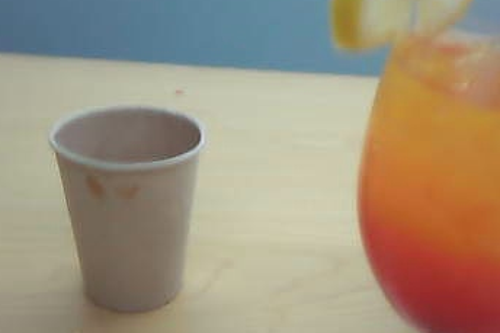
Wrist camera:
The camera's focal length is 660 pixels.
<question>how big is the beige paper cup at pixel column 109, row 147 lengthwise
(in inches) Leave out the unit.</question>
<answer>4.3</answer>
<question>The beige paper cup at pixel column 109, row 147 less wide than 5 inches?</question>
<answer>yes</answer>
